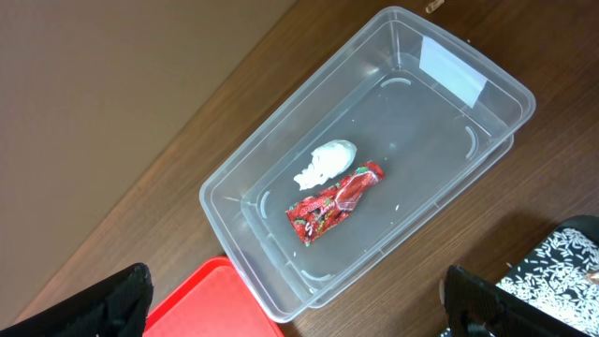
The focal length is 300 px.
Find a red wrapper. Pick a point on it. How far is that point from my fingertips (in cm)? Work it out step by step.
Where the fingertips would meet: at (296, 278), depth ≈ 9.5 cm
Red wrapper: at (323, 210), depth ≈ 39.4 cm
Ahead = object depth − fingertip depth = 39.4 − 9.5 = 29.9 cm
Right of the fingertips ≈ 3.5 cm
Down from the fingertips ≈ 2.0 cm
Straight-line distance = √(ahead² + right² + down²) = √(29.9² + 3.5² + 2.0²) = 30.2 cm
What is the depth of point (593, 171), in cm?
31.0
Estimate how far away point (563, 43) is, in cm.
34.8
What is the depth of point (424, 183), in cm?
36.7
